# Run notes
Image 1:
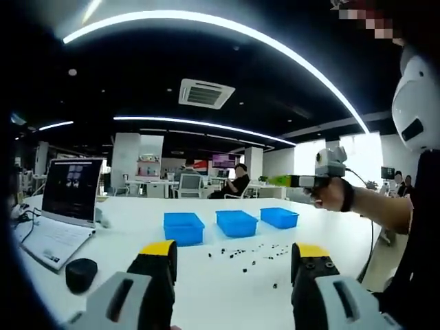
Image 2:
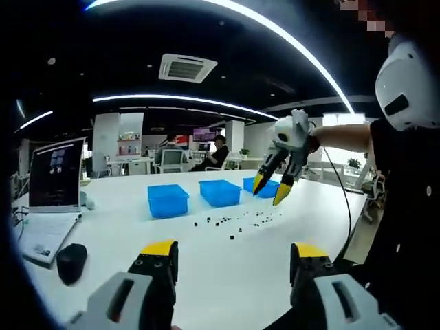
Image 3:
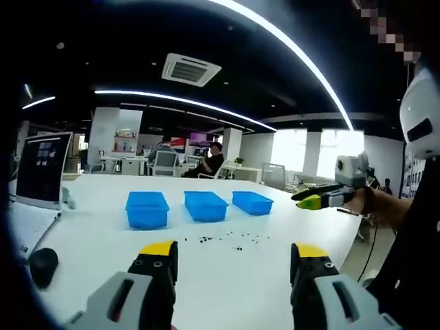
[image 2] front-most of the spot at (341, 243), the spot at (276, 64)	The spot at (341, 243)
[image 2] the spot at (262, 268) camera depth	0.20 meters
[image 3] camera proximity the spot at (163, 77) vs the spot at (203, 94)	The spot at (163, 77)
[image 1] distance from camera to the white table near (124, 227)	0.40 meters
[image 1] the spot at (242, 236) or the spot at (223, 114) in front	The spot at (242, 236)
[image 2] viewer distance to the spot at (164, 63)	1.64 meters
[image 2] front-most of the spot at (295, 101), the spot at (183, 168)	The spot at (183, 168)
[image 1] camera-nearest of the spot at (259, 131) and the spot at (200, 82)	The spot at (200, 82)
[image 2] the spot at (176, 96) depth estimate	3.19 meters
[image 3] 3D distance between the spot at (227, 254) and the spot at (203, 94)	3.72 meters
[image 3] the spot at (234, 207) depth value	0.60 meters
